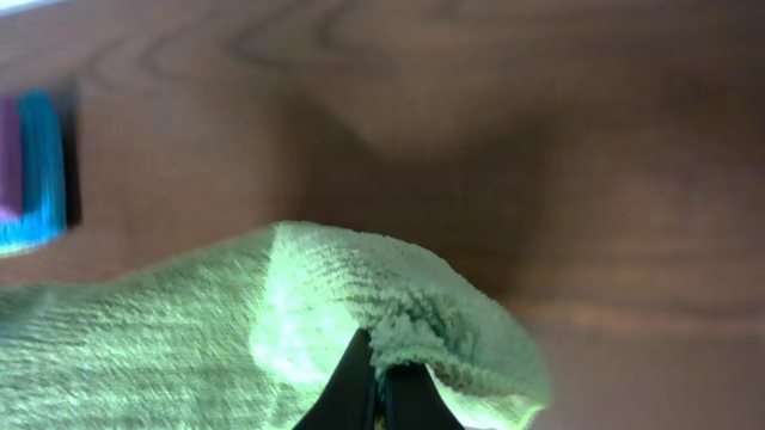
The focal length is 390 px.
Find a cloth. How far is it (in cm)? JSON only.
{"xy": [38, 227], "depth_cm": 38.0}
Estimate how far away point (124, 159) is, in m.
0.395
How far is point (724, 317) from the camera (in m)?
0.229
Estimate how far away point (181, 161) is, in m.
0.372
